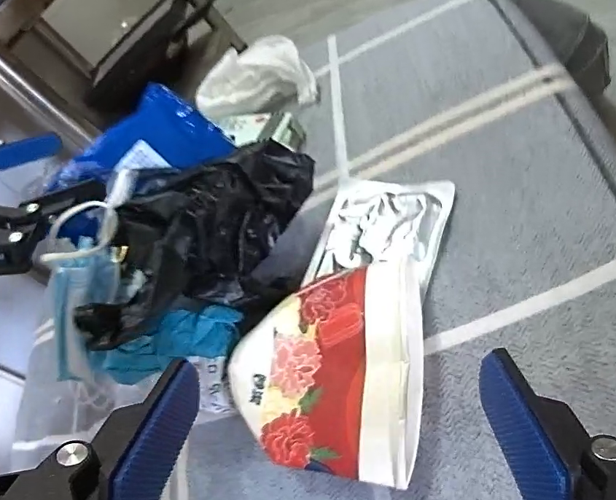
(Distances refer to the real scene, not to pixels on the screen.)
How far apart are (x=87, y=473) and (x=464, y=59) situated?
285 mm

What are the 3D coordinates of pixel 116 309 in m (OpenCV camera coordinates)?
(-0.084, 0.026, 0.182)

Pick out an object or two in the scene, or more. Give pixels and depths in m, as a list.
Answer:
- grey cloth (487,143): 0.215 m

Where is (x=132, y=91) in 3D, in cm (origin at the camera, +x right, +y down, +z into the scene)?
(-37.4, -33.0, 85.1)

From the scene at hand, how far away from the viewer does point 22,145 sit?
27.1 centimetres

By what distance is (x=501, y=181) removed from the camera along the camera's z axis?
200 millimetres

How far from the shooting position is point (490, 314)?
0.567 ft

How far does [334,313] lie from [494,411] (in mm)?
89

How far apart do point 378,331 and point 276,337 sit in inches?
1.81

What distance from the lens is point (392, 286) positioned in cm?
17.3

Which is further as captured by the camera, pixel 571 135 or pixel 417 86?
pixel 417 86

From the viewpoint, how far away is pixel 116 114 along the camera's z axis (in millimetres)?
901

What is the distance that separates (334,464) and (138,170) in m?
0.176

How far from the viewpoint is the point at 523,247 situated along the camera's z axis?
0.585ft

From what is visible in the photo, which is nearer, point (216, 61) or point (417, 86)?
point (417, 86)

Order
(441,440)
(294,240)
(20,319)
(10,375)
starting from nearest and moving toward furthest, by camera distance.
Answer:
(441,440), (294,240), (10,375), (20,319)

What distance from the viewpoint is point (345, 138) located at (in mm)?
281

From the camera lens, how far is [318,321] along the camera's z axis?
0.599 ft
